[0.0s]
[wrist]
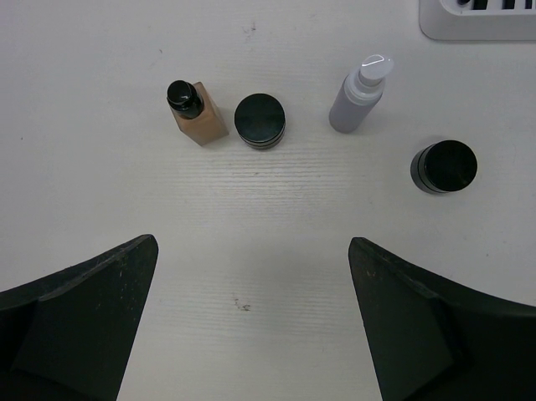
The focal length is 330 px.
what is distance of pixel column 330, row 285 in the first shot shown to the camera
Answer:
Roughly 12.2 inches.
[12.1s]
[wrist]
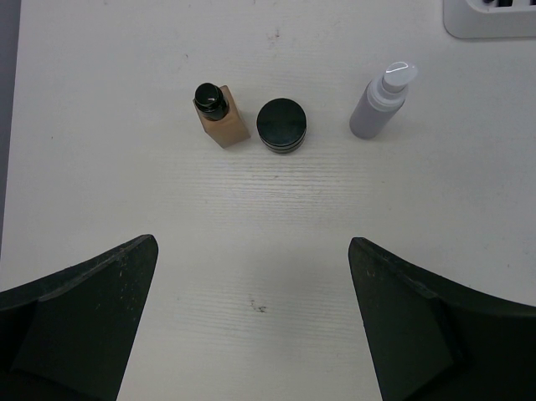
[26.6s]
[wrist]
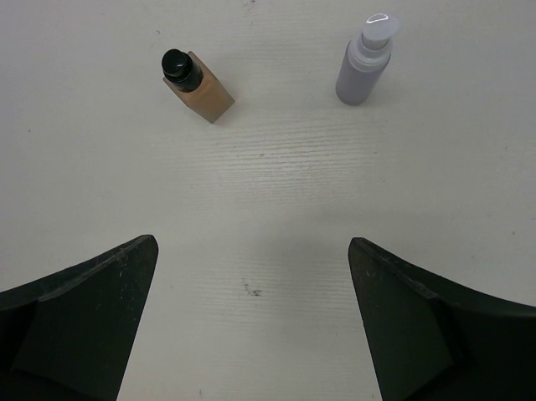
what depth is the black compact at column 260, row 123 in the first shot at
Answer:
Roughly 11.2 inches.
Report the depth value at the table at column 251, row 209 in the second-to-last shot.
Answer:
Roughly 12.7 inches.
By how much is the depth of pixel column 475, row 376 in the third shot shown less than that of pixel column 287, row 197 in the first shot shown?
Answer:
9.8 inches.
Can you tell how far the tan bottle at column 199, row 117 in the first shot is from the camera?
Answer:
Roughly 9.9 inches.
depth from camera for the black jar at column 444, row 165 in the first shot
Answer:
Roughly 10.8 inches.
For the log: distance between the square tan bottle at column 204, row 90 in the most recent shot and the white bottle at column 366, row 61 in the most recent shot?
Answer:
Roughly 4.5 inches.
